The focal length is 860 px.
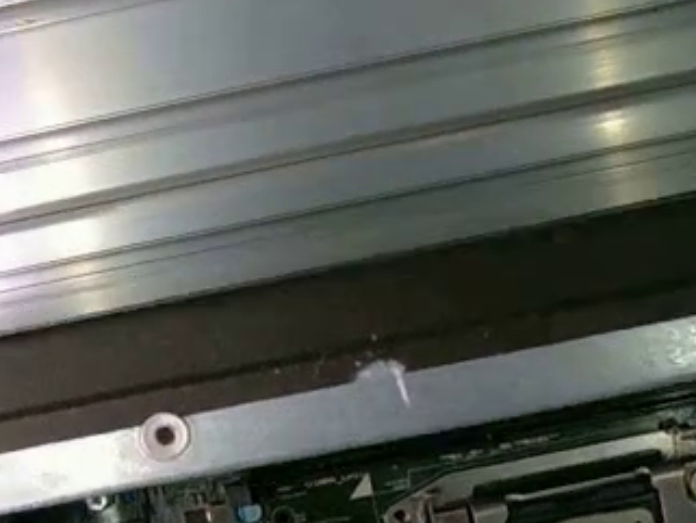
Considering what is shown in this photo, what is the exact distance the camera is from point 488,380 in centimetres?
8.9

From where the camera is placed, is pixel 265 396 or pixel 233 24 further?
pixel 233 24

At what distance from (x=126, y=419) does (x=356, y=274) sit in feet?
0.092

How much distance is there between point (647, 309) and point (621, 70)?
200 mm

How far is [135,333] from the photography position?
0.086m

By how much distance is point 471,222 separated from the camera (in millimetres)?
271

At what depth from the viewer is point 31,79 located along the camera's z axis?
258 millimetres

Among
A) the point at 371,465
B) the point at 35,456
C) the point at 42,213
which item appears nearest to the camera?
the point at 35,456

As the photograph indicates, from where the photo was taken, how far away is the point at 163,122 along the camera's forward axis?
26.2 centimetres

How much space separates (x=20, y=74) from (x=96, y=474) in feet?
0.664

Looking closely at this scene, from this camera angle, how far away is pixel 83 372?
3.36 inches

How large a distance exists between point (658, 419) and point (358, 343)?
18.1cm

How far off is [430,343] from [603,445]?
170 mm

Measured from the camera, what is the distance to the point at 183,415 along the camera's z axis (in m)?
0.087

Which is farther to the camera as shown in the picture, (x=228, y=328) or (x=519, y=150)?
(x=519, y=150)

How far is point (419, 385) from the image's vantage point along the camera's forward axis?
0.089m

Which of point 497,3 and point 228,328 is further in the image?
point 497,3

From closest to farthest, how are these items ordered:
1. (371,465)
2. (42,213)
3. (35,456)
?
1. (35,456)
2. (371,465)
3. (42,213)

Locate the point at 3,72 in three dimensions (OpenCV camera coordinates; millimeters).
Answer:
(-106, -58, 257)

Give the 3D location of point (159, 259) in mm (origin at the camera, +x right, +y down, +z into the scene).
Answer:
(-59, -1, 264)

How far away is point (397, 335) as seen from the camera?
0.088 meters

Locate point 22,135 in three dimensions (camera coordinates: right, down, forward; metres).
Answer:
(-0.100, -0.039, 0.258)
